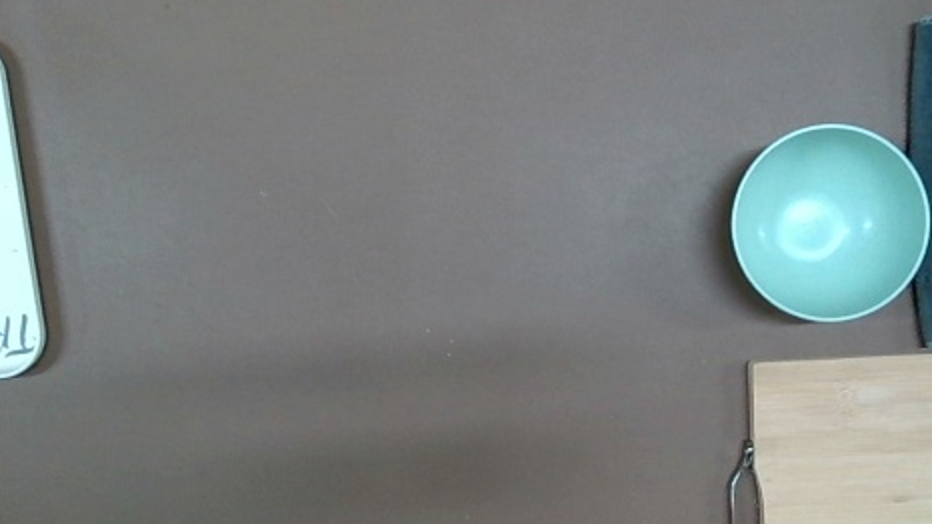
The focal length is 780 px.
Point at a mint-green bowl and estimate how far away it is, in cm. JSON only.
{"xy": [833, 201], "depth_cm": 55.6}
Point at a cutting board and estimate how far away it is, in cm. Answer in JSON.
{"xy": [931, 519], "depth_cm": 56.4}
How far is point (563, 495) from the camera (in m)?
0.587
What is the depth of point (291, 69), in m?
0.580
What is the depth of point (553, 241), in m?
0.579
